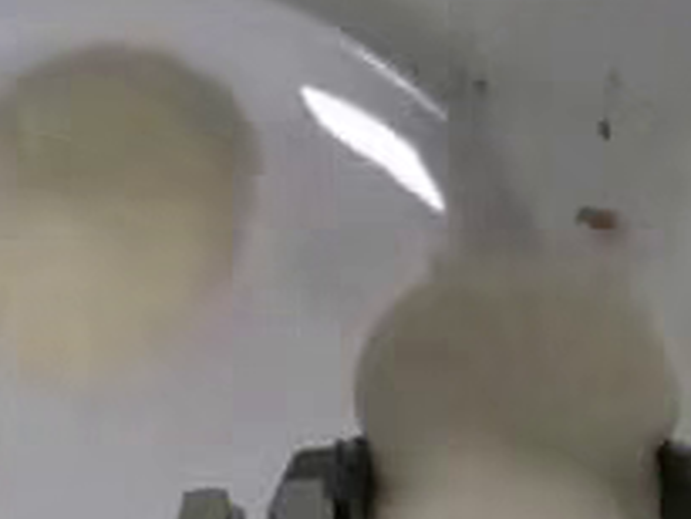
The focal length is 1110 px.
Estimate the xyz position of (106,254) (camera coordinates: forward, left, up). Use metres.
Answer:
(0.333, 0.069, 0.002)

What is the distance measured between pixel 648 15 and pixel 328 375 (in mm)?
166

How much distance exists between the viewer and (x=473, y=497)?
21.5cm

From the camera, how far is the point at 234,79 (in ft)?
1.090

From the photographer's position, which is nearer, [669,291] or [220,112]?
[220,112]

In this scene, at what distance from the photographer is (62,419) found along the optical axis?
331mm

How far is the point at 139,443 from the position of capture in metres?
0.334

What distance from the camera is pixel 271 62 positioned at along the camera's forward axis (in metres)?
0.331

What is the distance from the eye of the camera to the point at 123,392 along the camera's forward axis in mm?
334

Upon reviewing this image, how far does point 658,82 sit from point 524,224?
71 millimetres

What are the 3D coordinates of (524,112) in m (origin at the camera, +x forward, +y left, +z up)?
(0.364, -0.060, 0.049)

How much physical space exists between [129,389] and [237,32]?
110 millimetres

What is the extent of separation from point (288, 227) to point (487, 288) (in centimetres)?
11.8

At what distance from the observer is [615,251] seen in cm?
36.5

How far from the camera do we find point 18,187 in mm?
328

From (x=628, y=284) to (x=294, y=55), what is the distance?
134 millimetres

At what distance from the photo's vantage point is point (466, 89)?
1.186 ft

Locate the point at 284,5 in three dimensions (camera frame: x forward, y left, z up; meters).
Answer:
(0.351, 0.019, 0.081)

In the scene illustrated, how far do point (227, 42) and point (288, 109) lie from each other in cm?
2.7
